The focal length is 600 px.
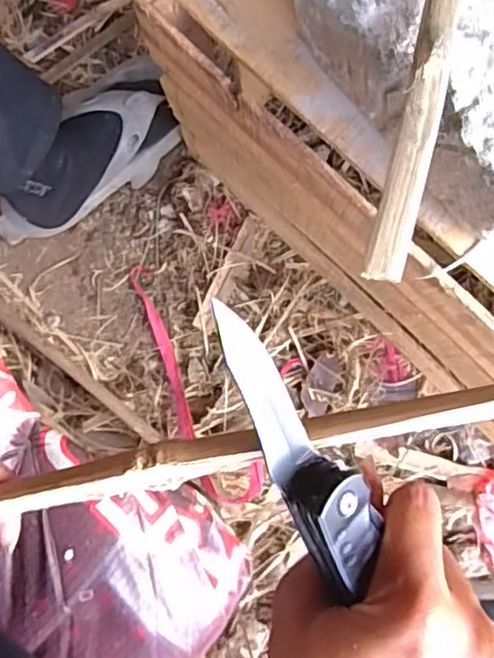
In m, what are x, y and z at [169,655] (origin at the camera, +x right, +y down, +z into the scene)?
(-0.054, 0.222, 0.472)

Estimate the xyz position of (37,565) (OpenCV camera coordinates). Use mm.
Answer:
(-143, 155, 450)

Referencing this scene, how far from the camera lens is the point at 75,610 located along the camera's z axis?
0.454 meters

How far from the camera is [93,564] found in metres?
0.454

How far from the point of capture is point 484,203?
1.016 feet

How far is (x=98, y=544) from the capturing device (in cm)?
45.5

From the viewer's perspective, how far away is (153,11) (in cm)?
38.4

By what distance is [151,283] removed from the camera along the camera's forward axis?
712mm

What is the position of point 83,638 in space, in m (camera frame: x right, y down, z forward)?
(-0.111, 0.205, 0.460)

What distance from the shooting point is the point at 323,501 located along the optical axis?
0.222 metres

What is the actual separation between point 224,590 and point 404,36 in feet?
1.365

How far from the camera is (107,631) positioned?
1.513ft

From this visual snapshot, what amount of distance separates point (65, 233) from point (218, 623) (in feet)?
1.469

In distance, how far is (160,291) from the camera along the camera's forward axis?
71.0 centimetres

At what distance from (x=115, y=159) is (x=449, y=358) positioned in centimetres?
41.3
